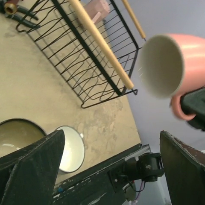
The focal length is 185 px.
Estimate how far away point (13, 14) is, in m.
0.46
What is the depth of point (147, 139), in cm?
93.4
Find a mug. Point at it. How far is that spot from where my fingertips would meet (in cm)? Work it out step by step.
Where the fingertips would meet: pixel (111, 133), depth ≈ 14.8 cm
Mug: pixel (176, 64), depth ≈ 23.4 cm
Forward = object depth − fingertip depth = 23.4 − 14.8 = 8.6 cm
Right of the fingertips ≈ 7.8 cm
Down from the fingertips ≈ -7.4 cm
Straight-line distance = √(forward² + right² + down²) = √(8.6² + 7.8² + (-7.4)²) = 13.8 cm
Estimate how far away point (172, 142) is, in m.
0.11
